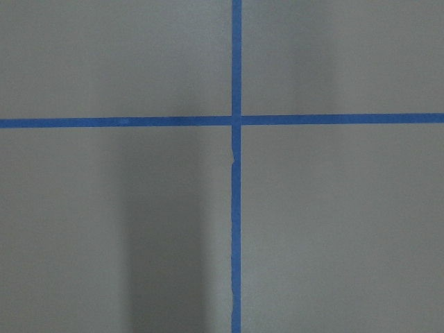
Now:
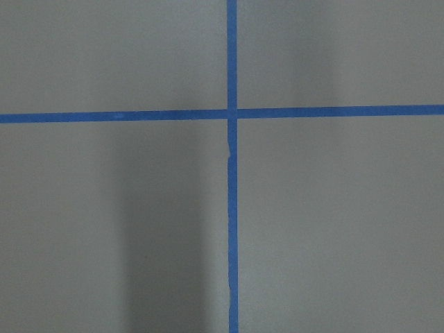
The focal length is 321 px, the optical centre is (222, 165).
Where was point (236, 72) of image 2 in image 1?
[240, 79]
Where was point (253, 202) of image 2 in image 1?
[256, 207]
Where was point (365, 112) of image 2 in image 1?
[366, 120]
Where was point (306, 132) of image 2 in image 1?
[308, 139]
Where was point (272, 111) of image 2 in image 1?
[276, 118]
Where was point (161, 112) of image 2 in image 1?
[166, 118]
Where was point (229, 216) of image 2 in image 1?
[233, 221]
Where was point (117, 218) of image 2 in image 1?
[122, 223]
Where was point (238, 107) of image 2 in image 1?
[242, 113]
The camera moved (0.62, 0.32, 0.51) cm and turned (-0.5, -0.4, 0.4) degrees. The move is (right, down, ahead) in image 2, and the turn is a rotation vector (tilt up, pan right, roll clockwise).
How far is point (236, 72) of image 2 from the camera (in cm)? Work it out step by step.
In image 1: (240, 79)
Lens distortion: small
Without the rotation = (240, 79) rotated by (0.5, 0.4, -0.4) degrees = (242, 76)
Disparity in x = 242 - 236 = 6 px, too small to triangulate
Estimated depth: about 33.6 cm
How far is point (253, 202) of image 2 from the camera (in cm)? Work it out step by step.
In image 1: (256, 207)
Lens distortion: small
Without the rotation = (256, 207) rotated by (0.5, 0.4, -0.4) degrees = (259, 204)
Disparity in x = 259 - 253 = 6 px, too small to triangulate
Estimated depth: about 33.8 cm
